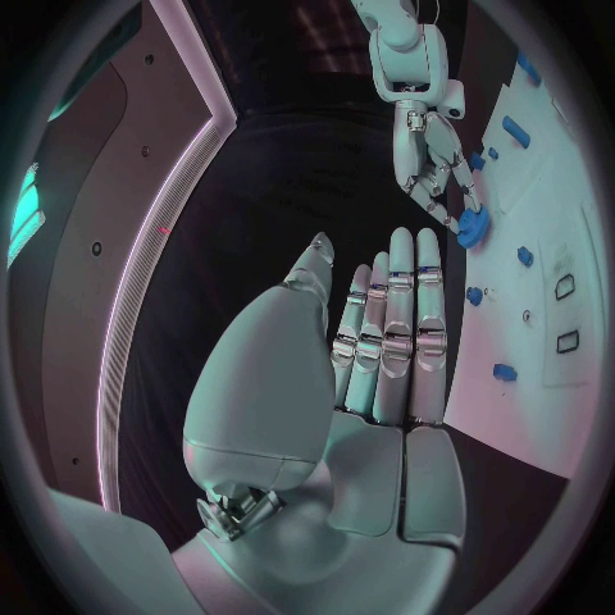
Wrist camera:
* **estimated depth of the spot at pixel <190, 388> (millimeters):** 681
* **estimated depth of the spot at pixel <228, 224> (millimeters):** 864
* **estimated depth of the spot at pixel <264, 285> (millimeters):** 722
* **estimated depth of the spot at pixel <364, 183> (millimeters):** 739
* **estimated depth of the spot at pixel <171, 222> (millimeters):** 972
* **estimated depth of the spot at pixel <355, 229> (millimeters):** 695
